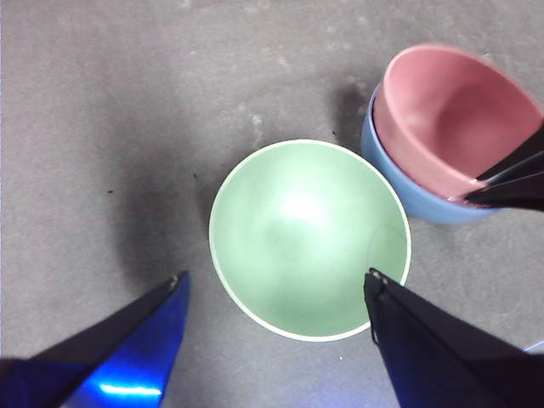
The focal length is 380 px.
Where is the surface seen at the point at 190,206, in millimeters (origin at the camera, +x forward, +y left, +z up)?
(354, 80, -2)

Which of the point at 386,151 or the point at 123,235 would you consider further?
the point at 123,235

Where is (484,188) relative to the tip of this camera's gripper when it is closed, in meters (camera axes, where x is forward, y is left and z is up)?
(0.146, -0.142, 0.041)

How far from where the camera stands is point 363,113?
1.358 feet

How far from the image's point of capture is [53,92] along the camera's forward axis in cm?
37.1

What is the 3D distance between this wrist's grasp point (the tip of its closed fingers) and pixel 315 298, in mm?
202

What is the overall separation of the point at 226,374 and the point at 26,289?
1.046 feet

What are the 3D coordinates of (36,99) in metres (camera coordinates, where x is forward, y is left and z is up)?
(0.366, 0.228, 0.099)

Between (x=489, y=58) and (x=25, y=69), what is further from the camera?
(x=489, y=58)

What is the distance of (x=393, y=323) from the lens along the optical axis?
0.09m

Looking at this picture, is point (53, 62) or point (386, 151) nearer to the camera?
point (386, 151)

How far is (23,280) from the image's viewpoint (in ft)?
1.03

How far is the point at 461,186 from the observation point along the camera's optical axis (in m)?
0.28

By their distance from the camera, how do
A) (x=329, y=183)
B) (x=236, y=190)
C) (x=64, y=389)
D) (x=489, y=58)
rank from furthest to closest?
(x=489, y=58) → (x=329, y=183) → (x=236, y=190) → (x=64, y=389)

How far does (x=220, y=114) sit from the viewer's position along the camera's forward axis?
0.39m

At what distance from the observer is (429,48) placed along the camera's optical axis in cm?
33.6

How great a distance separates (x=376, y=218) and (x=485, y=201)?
0.08 m

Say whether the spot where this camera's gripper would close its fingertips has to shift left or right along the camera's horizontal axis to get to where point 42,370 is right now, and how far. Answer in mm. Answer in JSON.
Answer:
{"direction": "left", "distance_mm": 34}

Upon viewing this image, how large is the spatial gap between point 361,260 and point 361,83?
20.8 cm

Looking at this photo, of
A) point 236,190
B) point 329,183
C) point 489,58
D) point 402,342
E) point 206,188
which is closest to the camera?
point 402,342

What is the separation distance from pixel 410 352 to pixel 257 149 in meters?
0.32

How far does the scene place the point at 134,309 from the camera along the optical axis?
0.278ft

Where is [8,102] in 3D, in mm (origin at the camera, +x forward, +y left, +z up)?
(361, 252, 95)

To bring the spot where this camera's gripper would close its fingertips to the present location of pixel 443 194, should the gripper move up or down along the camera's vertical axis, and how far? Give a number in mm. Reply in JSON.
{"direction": "up", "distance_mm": 37}

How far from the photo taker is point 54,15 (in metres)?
0.40

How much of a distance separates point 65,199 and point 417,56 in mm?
330

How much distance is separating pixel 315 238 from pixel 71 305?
8.27 inches
